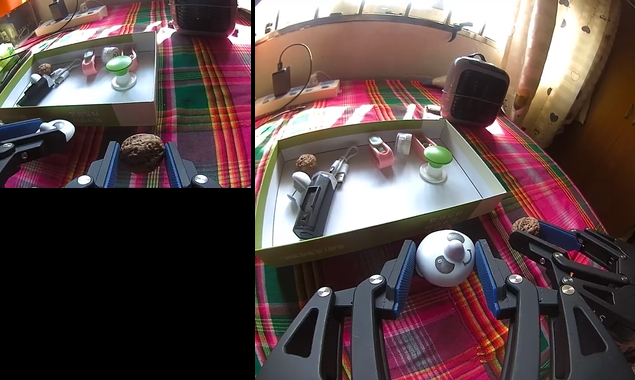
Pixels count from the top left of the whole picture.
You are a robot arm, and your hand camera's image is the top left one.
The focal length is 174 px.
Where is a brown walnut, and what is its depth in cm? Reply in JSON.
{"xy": [142, 156], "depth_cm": 10.8}
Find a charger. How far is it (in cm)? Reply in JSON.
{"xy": [57, 10], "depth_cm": 44.3}
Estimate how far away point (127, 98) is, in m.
0.206
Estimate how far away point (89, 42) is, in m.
0.265
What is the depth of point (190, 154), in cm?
14.6
